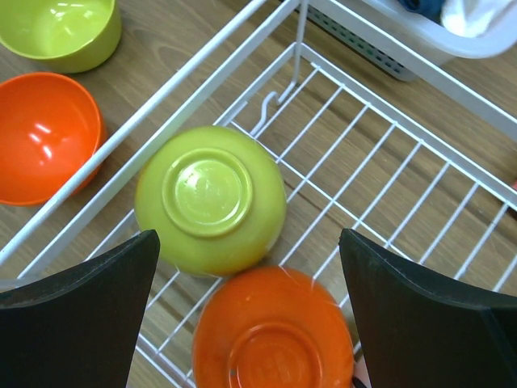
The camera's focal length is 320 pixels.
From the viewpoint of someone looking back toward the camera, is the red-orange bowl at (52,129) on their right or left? Right
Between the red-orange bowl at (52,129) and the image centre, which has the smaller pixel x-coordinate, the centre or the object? The object
